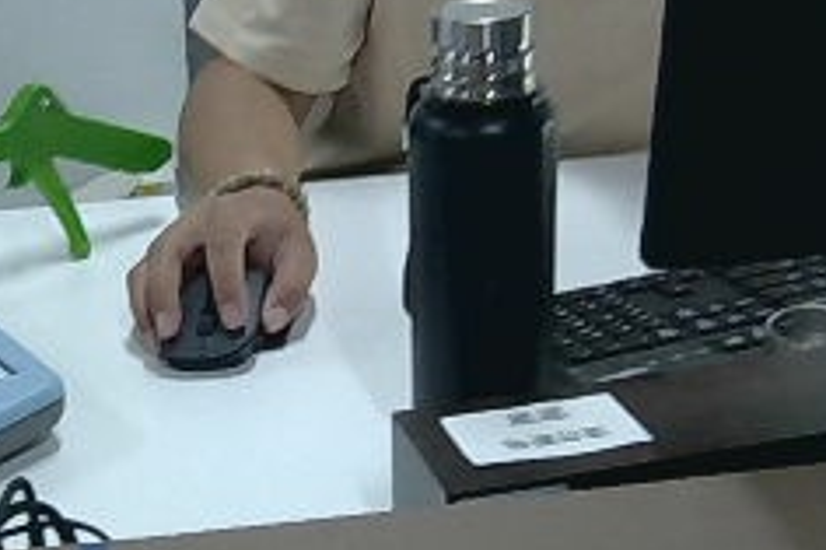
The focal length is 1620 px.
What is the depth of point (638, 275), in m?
0.99
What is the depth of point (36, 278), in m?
1.08
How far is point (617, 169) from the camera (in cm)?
117.7
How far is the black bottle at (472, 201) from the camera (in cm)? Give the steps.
Real size ≈ 6.4 cm
Opposite edges: (411, 201), (551, 201)
Size in the image = 551 − 411 = 140 px
Depth = focal length × real size ÷ size in the image = 1620 × 6.4 ÷ 140 = 74.1 cm
